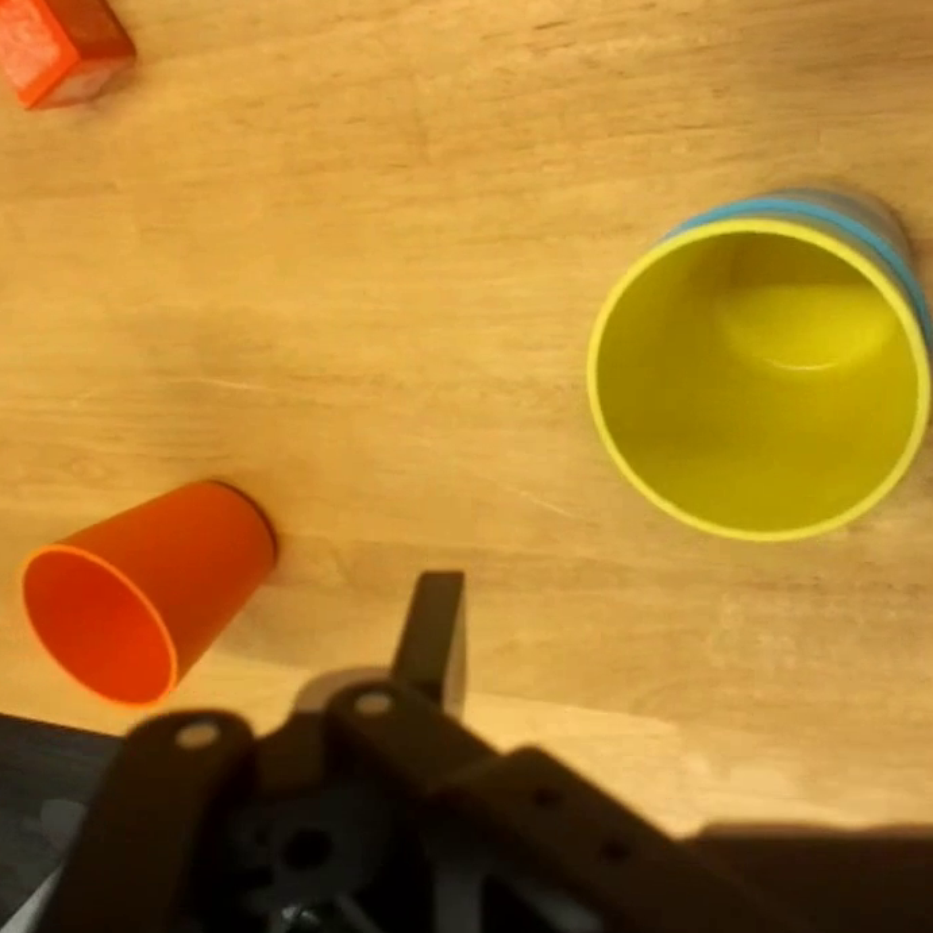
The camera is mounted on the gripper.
Reading the photo row by row from the bottom, which of the red block seen at column 58, row 45 or the orange cup seen at column 161, row 619 would you reach first? Answer in JSON.
=> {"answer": "the orange cup"}
If the yellow cup seen at column 760, row 346 were moved to the other side of the orange cup seen at column 161, row 619, which way would it travel in the picture, left or right? Answer in JSON.
=> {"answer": "left"}
If the wrist rolled 180 degrees so the camera is upside down, would the yellow cup seen at column 760, row 346 show up to the right or left of the orange cup seen at column 161, row 619? Answer in JSON.
=> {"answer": "left"}
